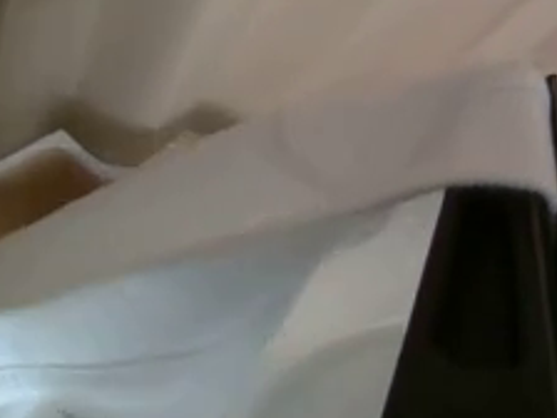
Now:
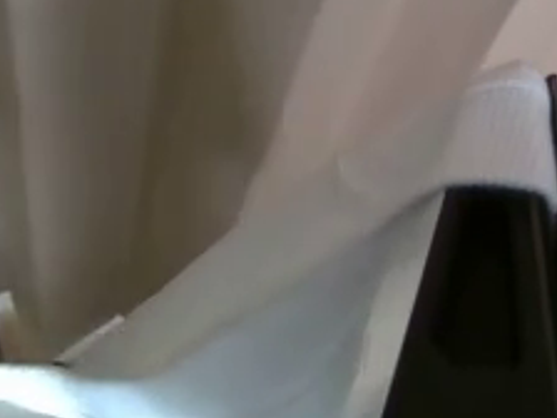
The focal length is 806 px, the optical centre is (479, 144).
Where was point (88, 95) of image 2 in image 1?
out of view
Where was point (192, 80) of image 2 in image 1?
out of view
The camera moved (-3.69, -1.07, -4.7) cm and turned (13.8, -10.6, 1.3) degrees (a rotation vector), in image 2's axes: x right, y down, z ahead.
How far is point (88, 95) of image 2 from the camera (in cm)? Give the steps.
Match in image 1: out of view, so can't triangulate
Depth ≈ 72.6 cm
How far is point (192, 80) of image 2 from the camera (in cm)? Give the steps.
Match in image 1: out of view, so can't triangulate
Depth ≈ 72.0 cm
